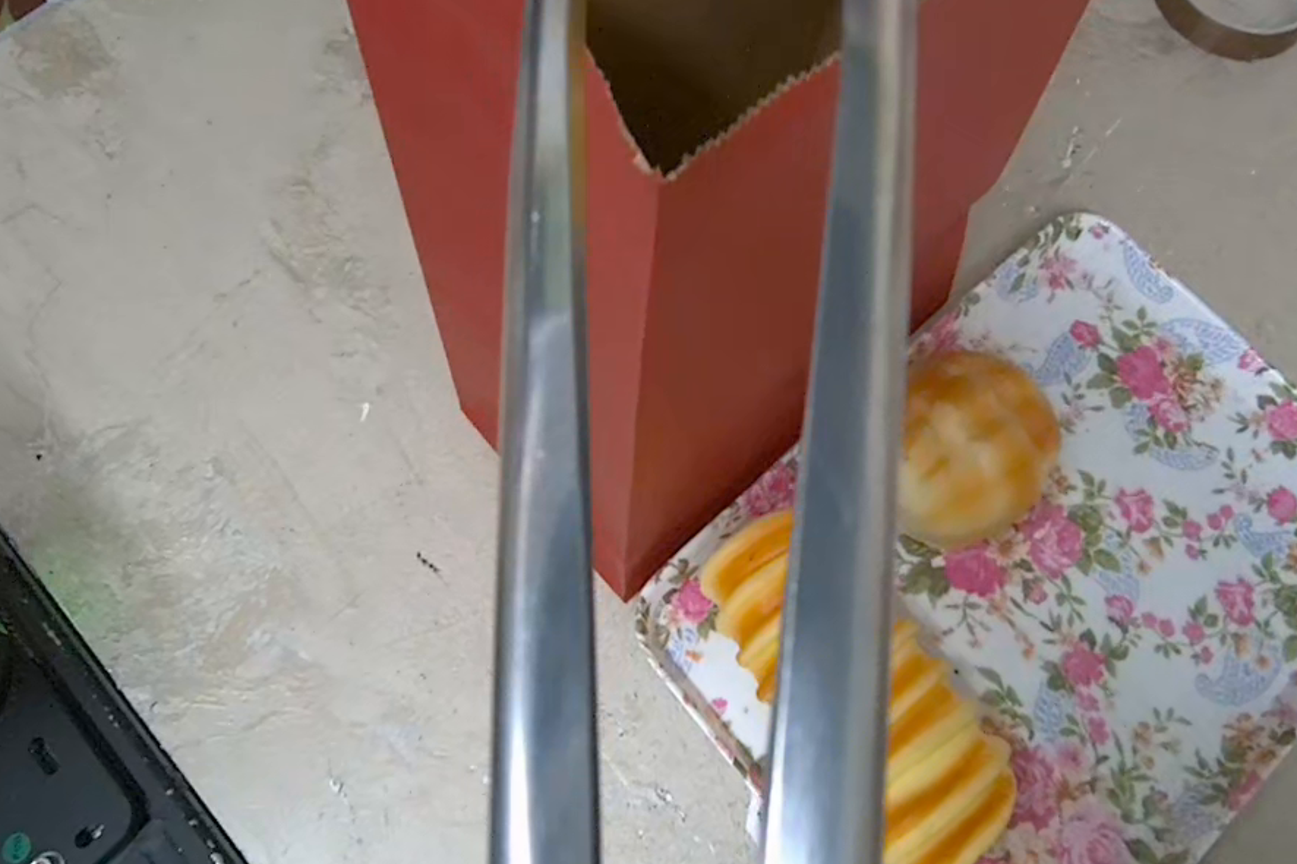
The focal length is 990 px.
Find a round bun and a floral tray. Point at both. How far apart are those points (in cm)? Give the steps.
Round bun: pixel (980, 445), depth ≈ 39.1 cm
Floral tray: pixel (1155, 628), depth ≈ 41.5 cm
Gap across the image ≈ 10.9 cm
Depth gap = 41.5 − 39.1 = 2.4 cm
Distance = √(gap across the image² + depth gap²) = √(10.9² + 2.4²) = 11.2 cm
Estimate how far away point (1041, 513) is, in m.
0.431
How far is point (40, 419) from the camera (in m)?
0.437
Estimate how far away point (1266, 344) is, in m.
0.468
